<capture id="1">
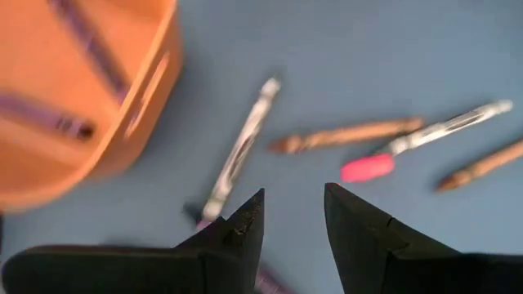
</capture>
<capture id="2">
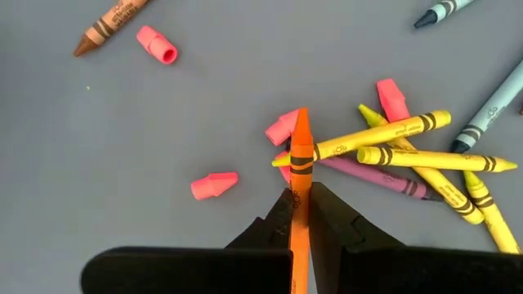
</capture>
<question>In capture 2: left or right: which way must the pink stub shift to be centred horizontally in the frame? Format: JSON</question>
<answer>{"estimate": "right"}</answer>
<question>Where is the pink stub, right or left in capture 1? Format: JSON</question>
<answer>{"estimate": "right"}</answer>
